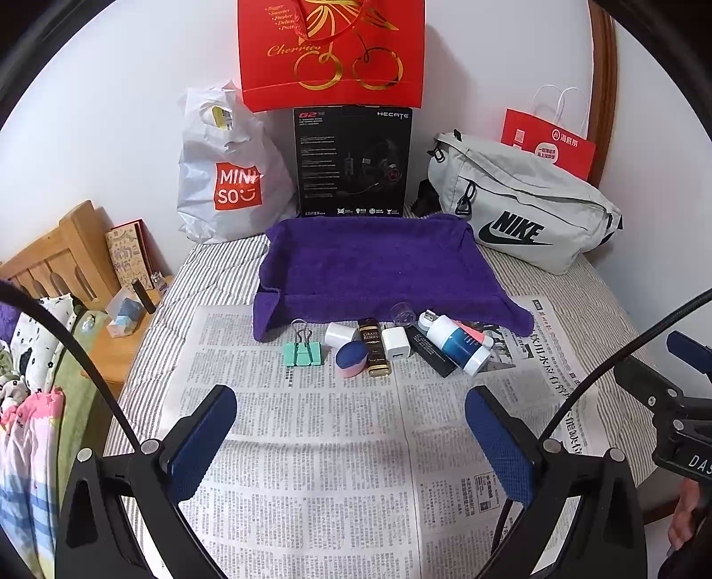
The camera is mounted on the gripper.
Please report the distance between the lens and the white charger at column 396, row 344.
0.293 meters, roughly.
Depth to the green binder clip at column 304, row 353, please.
The depth is 0.300 meters.
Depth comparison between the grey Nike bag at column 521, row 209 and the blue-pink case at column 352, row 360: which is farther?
I think the grey Nike bag.
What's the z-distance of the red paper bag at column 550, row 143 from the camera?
That's 0.383 meters.
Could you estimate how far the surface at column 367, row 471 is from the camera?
Depth: 0.216 meters.
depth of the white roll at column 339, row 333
Estimated at 0.302 meters.
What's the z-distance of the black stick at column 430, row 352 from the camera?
About 0.300 meters from the camera.
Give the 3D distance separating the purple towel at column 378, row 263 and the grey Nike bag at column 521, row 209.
About 0.276 meters, straight-line.
